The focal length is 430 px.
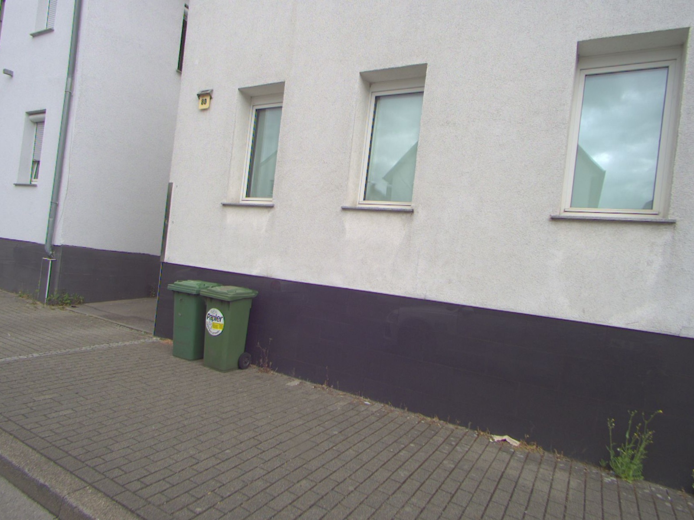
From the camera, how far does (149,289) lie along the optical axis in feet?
30.4

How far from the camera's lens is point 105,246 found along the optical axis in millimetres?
8362

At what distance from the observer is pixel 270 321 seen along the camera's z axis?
5.14 m

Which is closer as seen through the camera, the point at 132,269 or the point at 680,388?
the point at 680,388

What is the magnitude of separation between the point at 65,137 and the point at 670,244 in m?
8.97

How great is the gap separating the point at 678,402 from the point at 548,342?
0.95 meters

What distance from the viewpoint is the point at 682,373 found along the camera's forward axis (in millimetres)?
3269

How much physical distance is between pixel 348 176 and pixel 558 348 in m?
2.66

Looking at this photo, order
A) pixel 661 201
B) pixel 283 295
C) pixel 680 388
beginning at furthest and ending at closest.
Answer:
pixel 283 295 → pixel 661 201 → pixel 680 388

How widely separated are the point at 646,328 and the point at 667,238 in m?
0.70

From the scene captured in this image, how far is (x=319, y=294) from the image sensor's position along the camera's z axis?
15.8ft

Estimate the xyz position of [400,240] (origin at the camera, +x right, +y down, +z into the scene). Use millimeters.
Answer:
(547, -190, 4448)

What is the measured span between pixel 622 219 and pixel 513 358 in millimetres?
1482

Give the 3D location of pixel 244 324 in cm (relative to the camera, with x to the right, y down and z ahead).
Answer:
(-120, 73, 499)

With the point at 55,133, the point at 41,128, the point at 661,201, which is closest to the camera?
the point at 661,201

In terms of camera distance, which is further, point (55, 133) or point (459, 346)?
point (55, 133)

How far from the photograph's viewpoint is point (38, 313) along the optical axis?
694 centimetres

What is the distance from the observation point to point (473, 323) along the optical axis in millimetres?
3999

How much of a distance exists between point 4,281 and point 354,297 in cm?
805

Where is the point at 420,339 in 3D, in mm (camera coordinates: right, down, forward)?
(725, 767, 4247)

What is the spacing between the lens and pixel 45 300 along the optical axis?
24.6ft

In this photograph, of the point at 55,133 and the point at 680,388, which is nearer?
the point at 680,388

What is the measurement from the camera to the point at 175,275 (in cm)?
600
